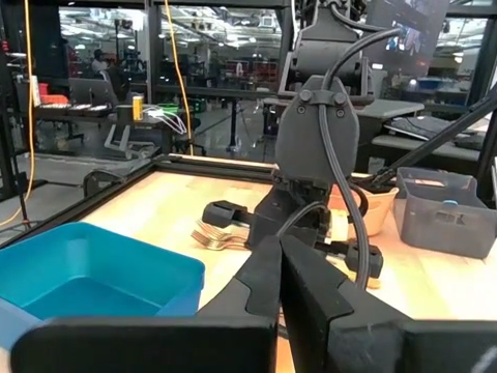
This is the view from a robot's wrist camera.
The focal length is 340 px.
<question>Would turning the camera right swing it toward or away from the orange container at (381, 200)?</question>
<answer>toward</answer>
<question>If the camera swivels sideways, in which direction, left or right, does the blue container at (80, 270) get centred before it is lost?</question>
<answer>left</answer>
